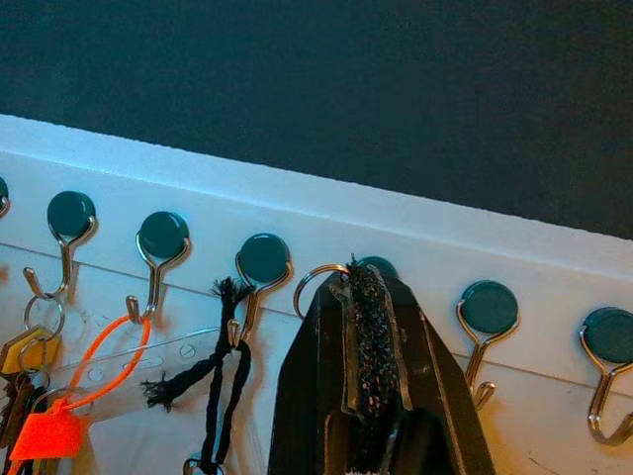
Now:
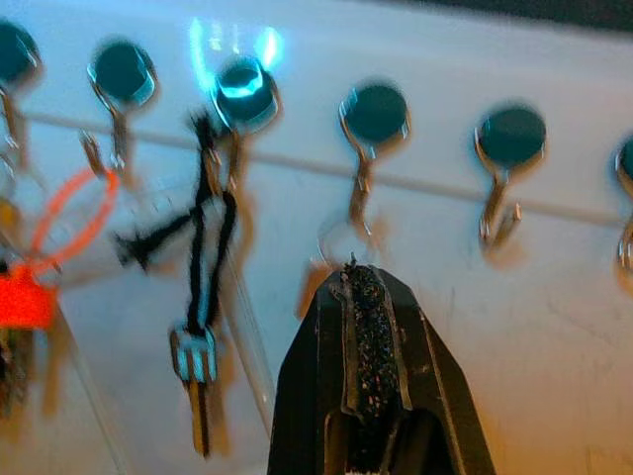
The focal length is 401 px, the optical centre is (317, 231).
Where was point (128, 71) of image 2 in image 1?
[166, 232]
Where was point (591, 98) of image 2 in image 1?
[556, 278]
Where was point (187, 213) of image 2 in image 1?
[207, 358]
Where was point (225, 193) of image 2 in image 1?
[240, 341]
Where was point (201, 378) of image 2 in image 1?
out of view
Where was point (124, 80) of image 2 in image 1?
[162, 239]
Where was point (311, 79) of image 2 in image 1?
[318, 249]
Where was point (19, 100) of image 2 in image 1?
[75, 249]
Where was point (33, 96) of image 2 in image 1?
[87, 247]
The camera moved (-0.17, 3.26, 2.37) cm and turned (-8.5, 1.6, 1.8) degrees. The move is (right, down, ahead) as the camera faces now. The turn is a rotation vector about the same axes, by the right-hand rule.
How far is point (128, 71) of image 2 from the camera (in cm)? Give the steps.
Same point in image 1: (166, 232)
Lens distortion: small
Without the rotation = (166, 232) rotated by (8.5, -1.6, -1.8) degrees = (151, 177)
Shift in y = 177 - 71 = 106 px
Pixels from centre = 177 - 231 = -54 px
Depth = (focal length · move down - pixels from centre · move ahead) / shift = (401 · 3.26 - (-54) · 2.37) / 106 = (1307.26 - (-127.98)) / 106 = 1435.24 / 106 = 13.5 cm
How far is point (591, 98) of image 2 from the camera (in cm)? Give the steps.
Same point in image 1: (556, 278)
Lens distortion: small
Without the rotation = (556, 278) rotated by (8.5, -1.6, -1.8) degrees = (540, 211)
Shift in y = 211 - 98 = 113 px
Pixels from centre = 211 - 231 = -20 px
Depth = (focal length · move down - pixels from centre · move ahead) / shift = (401 · 3.26 - (-20) · 2.37) / 113 = (1307.26 - (-47.4)) / 113 = 1354.66 / 113 = 12.0 cm
